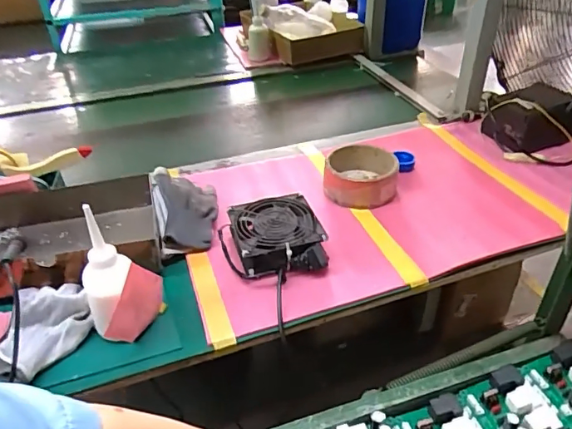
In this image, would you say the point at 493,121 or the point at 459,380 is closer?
the point at 459,380

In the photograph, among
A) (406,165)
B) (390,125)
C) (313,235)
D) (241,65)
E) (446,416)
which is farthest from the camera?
(241,65)

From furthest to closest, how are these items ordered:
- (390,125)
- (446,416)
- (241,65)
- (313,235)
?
(241,65) → (390,125) → (313,235) → (446,416)

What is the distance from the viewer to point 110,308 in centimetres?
53.6

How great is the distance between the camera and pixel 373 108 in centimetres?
112.0

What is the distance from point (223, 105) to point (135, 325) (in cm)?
69.3

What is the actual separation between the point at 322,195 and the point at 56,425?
2.014 ft

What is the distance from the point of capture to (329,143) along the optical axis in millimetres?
971

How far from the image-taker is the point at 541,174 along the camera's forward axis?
865mm

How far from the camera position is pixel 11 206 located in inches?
28.75

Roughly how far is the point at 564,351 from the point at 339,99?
0.77m

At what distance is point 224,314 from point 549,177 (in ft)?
2.11

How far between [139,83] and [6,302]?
0.78m

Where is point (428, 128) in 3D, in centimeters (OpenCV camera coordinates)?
(30.6, -18.5, 101.5)

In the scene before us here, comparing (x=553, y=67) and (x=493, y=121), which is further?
(x=553, y=67)

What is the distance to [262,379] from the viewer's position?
1.54m

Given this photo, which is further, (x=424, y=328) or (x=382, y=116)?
(x=424, y=328)

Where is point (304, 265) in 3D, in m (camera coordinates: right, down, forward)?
(0.026, 0.071, 0.661)

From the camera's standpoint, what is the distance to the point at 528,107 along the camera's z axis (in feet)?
2.93

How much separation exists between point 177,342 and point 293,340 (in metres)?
0.97

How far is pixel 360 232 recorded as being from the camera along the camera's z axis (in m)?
0.76

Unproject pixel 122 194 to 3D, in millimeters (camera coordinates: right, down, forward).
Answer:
(-255, -32, 760)

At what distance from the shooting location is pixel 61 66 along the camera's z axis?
1395 millimetres
